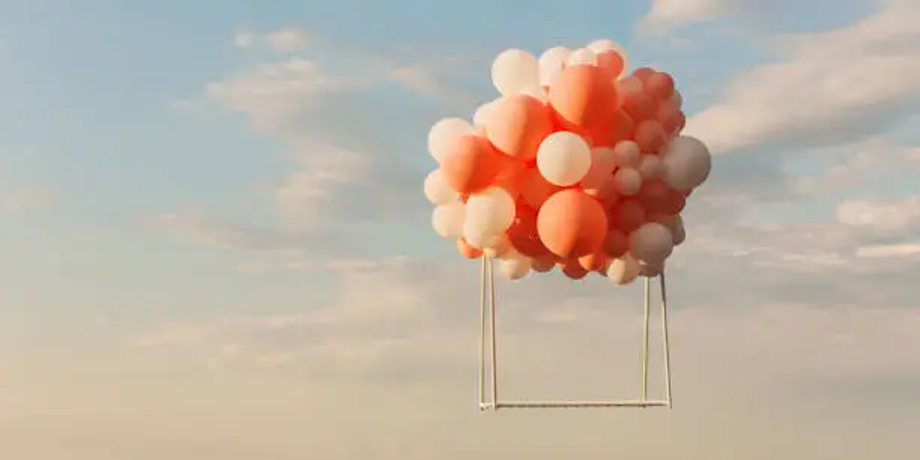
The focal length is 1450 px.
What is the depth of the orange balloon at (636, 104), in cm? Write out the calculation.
Opposite edges: (621, 106), (654, 106)
True size ≈ 27.8 cm
Size in pixels = 654 - 621 = 33 px
Depth = focal length · true size / size in pixels = 1450 · 27.8 / 33 = 1221.5 cm
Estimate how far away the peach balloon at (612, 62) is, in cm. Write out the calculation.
Opposite edges: (598, 53), (623, 71)
True size ≈ 26.0 cm
Size in pixels = √((623 - 598)² + (71 - 53)²) = 31 px
Depth = focal length · true size / size in pixels = 1450 · 26.0 / 31 = 1216.1 cm
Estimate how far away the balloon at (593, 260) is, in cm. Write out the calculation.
Opposite edges: (582, 268), (607, 255)
True size ≈ 25.0 cm
Size in pixels = √((607 - 582)² + (268 - 255)²) = 28 px
Depth = focal length · true size / size in pixels = 1450 · 25.0 / 28 = 1294.6 cm
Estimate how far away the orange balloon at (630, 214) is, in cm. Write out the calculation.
Opposite edges: (627, 199), (627, 234)
True size ≈ 29.7 cm
Size in pixels = 234 - 199 = 35 px
Depth = focal length · true size / size in pixels = 1450 · 29.7 / 35 = 1230.4 cm
